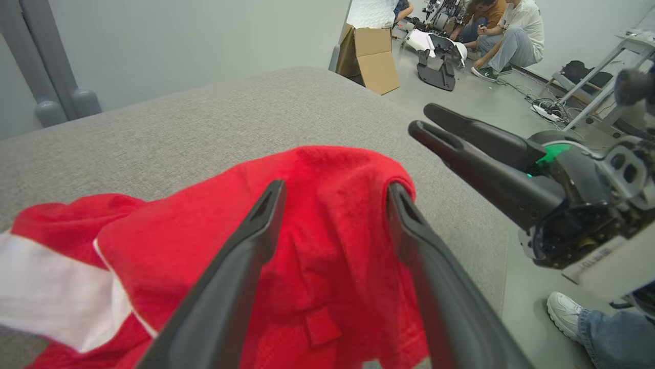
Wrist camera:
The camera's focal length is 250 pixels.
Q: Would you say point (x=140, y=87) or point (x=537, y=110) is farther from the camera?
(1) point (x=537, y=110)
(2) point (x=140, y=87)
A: 1
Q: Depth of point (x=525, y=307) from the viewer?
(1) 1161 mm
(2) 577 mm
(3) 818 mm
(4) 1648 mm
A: 2
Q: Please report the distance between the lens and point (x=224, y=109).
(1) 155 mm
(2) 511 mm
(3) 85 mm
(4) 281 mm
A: 4
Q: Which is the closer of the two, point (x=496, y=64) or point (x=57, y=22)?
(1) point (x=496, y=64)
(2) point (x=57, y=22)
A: 2
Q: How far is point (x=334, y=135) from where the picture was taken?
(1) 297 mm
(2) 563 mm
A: 1
